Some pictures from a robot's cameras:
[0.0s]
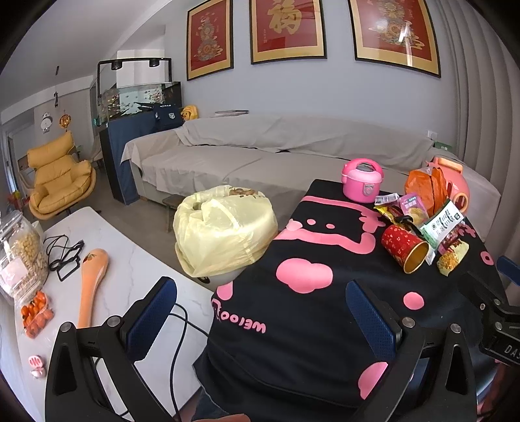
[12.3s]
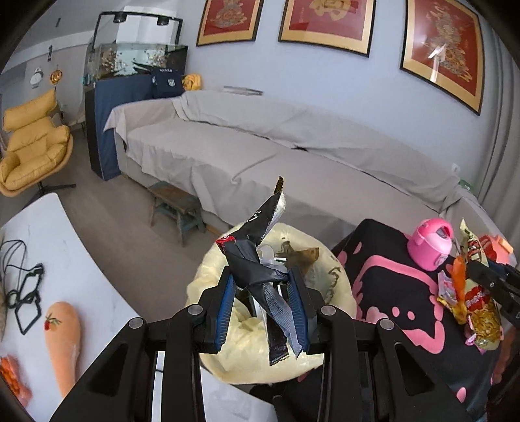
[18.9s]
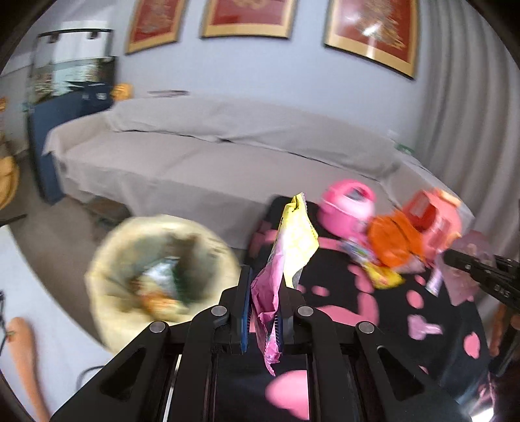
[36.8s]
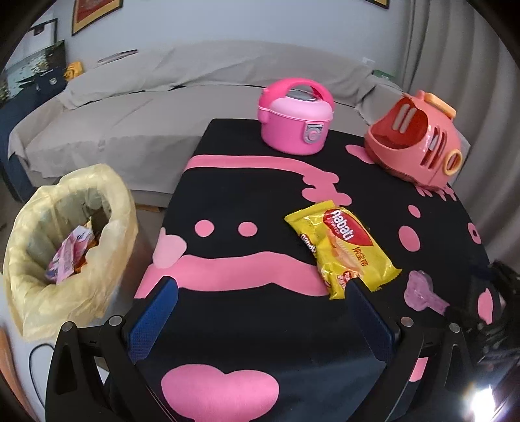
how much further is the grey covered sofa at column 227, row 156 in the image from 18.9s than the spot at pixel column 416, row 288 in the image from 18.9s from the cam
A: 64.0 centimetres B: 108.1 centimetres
A
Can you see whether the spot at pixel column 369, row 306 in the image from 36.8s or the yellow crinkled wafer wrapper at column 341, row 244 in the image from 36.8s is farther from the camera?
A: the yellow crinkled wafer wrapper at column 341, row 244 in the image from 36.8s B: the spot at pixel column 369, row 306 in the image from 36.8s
A
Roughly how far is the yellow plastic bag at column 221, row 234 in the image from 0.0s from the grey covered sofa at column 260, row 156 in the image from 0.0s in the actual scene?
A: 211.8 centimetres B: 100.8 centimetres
B
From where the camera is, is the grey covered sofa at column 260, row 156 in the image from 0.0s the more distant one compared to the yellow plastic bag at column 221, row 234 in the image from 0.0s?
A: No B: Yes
B
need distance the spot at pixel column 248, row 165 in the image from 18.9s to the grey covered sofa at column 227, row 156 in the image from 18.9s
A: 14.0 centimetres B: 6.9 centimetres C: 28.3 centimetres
A
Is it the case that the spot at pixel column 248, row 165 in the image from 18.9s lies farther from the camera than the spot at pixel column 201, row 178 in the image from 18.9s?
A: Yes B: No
A
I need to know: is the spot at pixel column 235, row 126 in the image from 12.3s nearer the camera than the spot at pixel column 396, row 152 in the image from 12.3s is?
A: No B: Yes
A
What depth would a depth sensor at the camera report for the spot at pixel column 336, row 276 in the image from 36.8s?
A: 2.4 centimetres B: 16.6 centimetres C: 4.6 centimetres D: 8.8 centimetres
B
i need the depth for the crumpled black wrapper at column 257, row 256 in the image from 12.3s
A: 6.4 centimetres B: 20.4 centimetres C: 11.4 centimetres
C
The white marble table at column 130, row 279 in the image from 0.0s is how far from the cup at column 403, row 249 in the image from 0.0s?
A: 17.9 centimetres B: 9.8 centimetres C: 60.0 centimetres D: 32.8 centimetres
C
